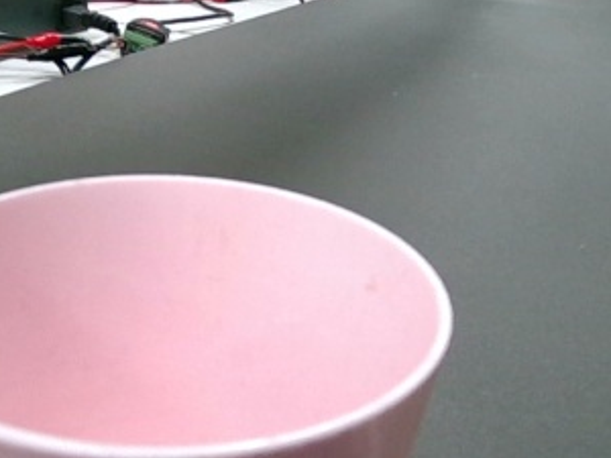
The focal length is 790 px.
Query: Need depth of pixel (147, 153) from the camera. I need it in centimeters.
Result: 40.2 centimeters.
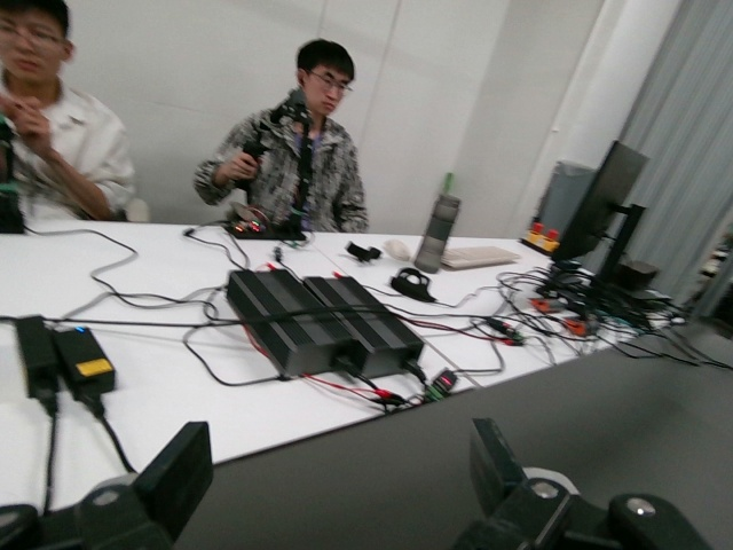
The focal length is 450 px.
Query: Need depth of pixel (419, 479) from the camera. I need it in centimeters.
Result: 53.7 centimeters.
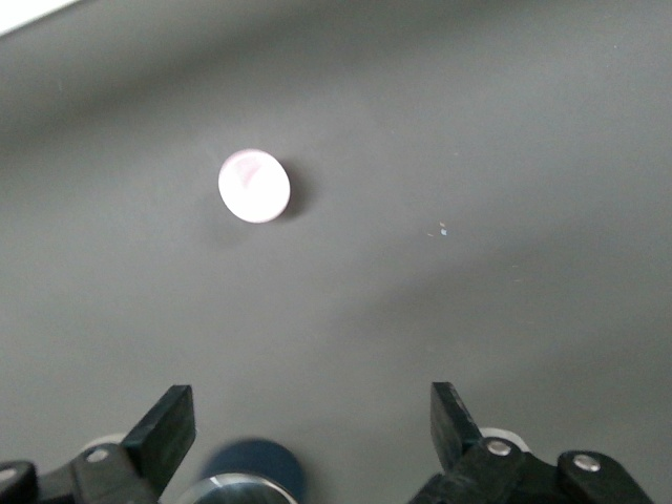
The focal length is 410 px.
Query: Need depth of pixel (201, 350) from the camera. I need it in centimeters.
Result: 56.2 centimeters.
